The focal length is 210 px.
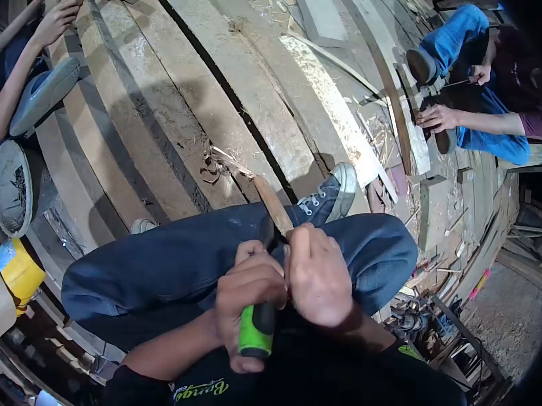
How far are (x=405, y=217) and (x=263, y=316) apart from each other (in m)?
0.733

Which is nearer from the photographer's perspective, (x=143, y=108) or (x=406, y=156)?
(x=143, y=108)

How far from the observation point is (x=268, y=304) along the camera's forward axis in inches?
6.83

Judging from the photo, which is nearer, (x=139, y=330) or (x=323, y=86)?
(x=139, y=330)

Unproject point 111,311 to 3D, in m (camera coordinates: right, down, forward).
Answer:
(-0.212, 0.148, 0.191)

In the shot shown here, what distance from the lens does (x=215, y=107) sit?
36.8 cm

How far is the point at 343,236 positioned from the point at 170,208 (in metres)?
0.342

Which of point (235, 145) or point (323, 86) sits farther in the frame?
point (323, 86)

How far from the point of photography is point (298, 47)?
434mm

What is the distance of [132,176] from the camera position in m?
0.413

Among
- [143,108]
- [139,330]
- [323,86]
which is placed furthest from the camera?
[323,86]

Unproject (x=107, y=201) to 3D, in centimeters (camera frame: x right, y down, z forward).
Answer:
(-46.2, -0.7, 45.8)

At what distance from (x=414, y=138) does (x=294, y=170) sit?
0.456 metres

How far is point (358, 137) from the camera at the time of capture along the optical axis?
0.527 metres

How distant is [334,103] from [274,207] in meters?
0.353

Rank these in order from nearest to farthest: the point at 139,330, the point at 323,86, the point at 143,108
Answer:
the point at 139,330, the point at 143,108, the point at 323,86

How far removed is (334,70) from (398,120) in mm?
258

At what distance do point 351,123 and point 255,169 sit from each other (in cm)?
31.3

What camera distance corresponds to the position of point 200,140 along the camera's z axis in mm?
385

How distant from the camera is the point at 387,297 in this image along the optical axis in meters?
0.253

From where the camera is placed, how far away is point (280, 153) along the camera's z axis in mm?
416

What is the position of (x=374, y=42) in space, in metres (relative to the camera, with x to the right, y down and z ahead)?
(0.344, -0.506, 0.453)

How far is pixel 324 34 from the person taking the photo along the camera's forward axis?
39.8 cm
